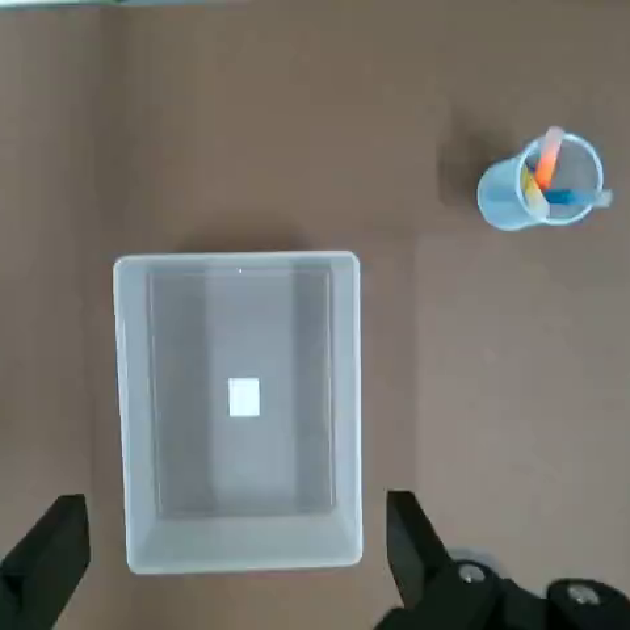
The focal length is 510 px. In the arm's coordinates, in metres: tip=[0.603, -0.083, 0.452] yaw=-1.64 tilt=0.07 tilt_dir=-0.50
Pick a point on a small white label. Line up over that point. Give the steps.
Small white label: at (243, 390)
Going straight down, the gripper lands at: (252, 345)
Offset right in the picture ≈ -0.011 m
Offset up in the picture ≈ -0.052 m
Picture right, in the arm's axes = (cos(yaw), sin(yaw)) = (cos(-1.64), sin(-1.64)) = (-0.069, -0.998)
Picture up, in the arm's axes = (-sin(yaw), cos(yaw)) = (0.998, -0.069)
Move = offset right × picture right + offset up × picture up = -0.011 × (-0.069, -0.998) + (-0.052) × (0.998, -0.069) = (-0.051, 0.015) m
Goal = tip + move = (0.603, -0.083) + (-0.051, 0.015) = (0.552, -0.068) m
Distance to move = √((-0.051)² + 0.015²) = 0.053 m
Lined up to begin with (within 0.02 m)? 0.053 ≥ 0.02, so no
